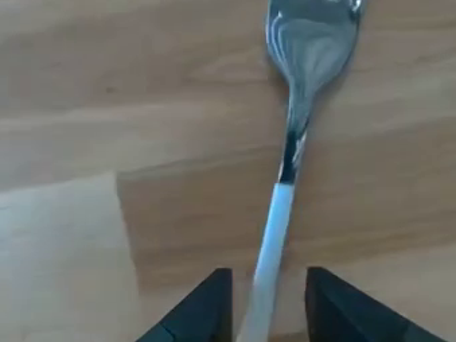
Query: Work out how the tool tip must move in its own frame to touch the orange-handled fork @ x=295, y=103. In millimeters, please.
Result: 5 mm to the right, 43 mm up and 15 mm forward from the fingertips.
